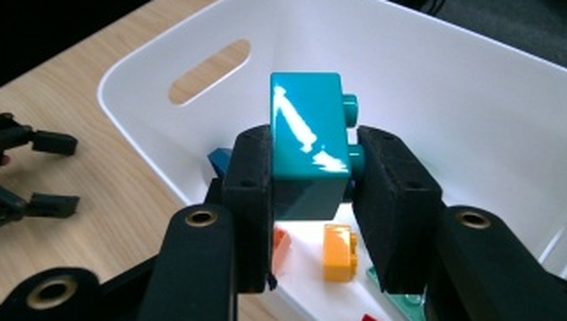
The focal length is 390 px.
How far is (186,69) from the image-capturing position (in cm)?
29.0

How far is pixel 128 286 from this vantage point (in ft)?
0.216

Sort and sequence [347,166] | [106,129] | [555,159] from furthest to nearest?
[106,129] > [555,159] > [347,166]

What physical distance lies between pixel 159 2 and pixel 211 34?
36.4 cm

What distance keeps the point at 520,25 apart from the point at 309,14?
1434mm

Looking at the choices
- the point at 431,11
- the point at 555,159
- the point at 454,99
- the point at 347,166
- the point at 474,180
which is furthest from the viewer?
the point at 431,11

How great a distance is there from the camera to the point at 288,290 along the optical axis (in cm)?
29.0

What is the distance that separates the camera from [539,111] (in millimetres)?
216

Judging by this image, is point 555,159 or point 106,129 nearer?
point 555,159

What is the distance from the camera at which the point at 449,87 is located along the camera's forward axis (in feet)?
0.830

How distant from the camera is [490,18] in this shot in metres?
1.439

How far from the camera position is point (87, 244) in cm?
34.5

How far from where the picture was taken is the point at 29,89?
497mm

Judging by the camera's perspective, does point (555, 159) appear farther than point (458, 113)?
No

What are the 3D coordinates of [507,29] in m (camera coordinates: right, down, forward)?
(0.827, -0.486, 1.389)

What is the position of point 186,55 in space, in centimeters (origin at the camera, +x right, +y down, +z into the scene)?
(-7.2, -7.8, 28.3)

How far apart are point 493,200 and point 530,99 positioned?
0.294 ft

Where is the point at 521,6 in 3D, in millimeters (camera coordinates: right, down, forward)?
(927, -601, 1459)

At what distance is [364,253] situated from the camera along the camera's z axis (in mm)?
300

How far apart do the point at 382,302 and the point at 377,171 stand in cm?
21.7

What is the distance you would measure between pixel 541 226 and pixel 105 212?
353mm

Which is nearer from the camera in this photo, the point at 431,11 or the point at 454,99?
the point at 454,99

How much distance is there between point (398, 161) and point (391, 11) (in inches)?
7.72
